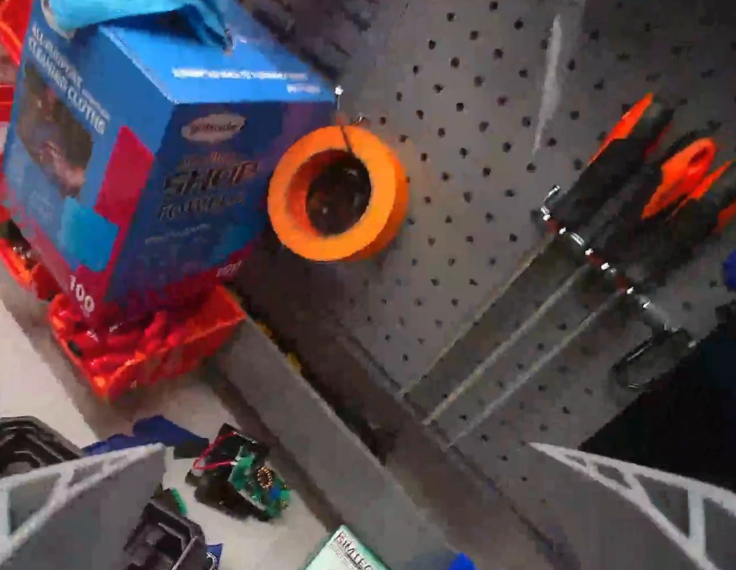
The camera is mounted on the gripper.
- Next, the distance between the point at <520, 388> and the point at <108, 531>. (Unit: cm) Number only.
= 40.6
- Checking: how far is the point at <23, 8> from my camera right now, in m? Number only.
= 0.486
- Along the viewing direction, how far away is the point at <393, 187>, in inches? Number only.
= 17.1
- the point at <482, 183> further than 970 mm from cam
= no
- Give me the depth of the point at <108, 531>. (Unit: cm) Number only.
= 8.5
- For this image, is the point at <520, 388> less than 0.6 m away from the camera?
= yes
